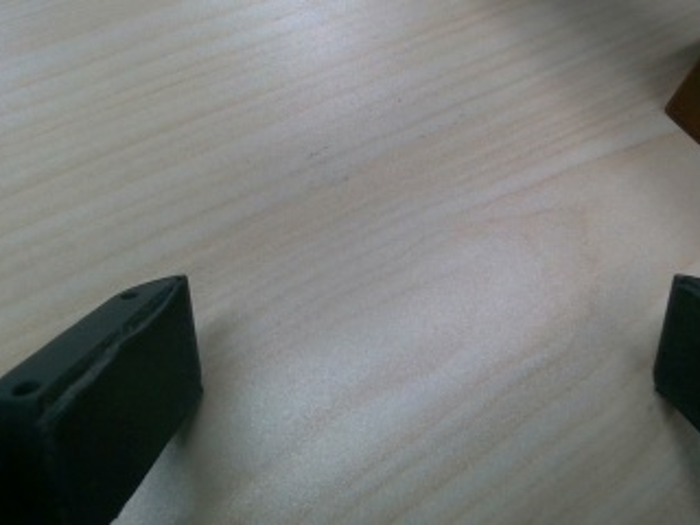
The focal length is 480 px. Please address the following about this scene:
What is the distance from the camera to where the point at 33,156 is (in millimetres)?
130

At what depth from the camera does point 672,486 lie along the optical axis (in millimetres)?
84

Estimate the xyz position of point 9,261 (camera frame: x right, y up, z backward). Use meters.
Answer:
(-0.079, 0.000, -0.115)

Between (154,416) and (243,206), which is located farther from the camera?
(243,206)

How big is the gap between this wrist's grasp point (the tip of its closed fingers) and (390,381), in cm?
2.5

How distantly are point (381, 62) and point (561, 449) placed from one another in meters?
0.11

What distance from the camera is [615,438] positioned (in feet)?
0.29

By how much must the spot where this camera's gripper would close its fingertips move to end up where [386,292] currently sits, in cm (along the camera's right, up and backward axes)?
(-0.8, 0.1, 0.7)

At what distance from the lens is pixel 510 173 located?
0.12 meters

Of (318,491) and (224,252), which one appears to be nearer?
(318,491)

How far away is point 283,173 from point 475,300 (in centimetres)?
5.8

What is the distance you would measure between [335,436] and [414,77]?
99 millimetres

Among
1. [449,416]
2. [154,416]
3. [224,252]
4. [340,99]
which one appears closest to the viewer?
[154,416]

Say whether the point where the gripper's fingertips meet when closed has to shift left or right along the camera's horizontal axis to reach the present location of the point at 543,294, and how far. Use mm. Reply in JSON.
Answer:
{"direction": "right", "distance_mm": 26}

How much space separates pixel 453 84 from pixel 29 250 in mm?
117

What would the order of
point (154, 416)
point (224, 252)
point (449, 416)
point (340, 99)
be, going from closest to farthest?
point (154, 416)
point (449, 416)
point (224, 252)
point (340, 99)

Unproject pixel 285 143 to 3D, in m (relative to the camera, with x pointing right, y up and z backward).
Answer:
(-0.017, 0.031, -0.127)

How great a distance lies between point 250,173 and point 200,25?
62mm

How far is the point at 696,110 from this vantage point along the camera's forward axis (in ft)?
0.38

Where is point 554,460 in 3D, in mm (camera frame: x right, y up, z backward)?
(39, -37, -87)

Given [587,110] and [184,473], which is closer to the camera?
[184,473]

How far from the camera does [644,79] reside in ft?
0.43

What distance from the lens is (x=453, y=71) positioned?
0.446 feet

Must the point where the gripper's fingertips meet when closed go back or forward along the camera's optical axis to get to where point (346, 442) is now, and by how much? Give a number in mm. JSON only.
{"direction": "back", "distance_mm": 21}

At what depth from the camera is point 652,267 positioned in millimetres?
104

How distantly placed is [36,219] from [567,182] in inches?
5.18

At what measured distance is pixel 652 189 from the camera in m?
0.11
